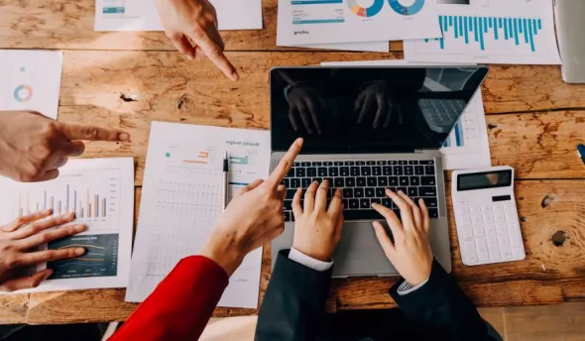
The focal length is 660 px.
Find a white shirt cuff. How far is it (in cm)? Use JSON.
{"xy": [309, 261], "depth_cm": 103.8}
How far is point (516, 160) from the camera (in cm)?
114.8
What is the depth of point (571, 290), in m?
1.094
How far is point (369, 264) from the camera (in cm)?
107.6
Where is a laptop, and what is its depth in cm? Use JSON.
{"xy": [367, 148], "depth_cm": 111.0}
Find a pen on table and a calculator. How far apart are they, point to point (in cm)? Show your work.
Pen on table: pixel (225, 181), depth ≈ 110.5 cm
Calculator: pixel (487, 216), depth ≈ 111.0 cm
Gap across the image ≈ 44.6 cm
Depth gap = 111.0 - 110.5 = 0.5 cm
Total distance = sqrt(gap across the image^2 + depth gap^2) = sqrt(44.6^2 + 0.5^2) = 44.6 cm
